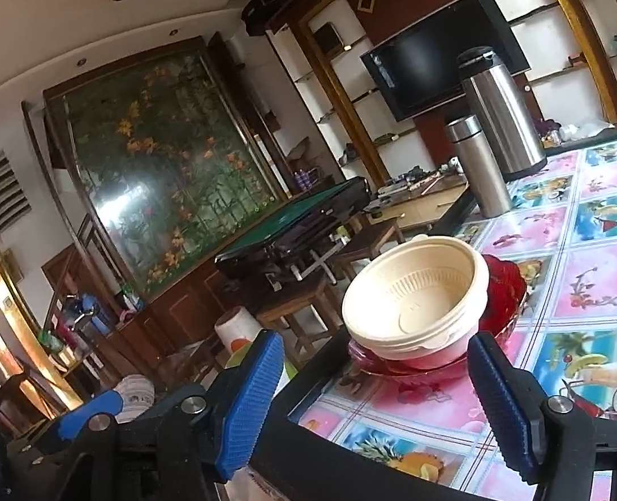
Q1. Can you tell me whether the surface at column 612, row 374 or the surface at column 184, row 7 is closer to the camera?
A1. The surface at column 612, row 374.

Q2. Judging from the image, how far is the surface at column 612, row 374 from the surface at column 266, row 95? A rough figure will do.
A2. 14 feet.

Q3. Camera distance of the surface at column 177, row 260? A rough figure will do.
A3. 10 feet.

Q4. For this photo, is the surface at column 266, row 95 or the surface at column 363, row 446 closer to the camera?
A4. The surface at column 363, row 446.

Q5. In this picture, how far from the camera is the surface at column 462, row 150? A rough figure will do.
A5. 2 feet.

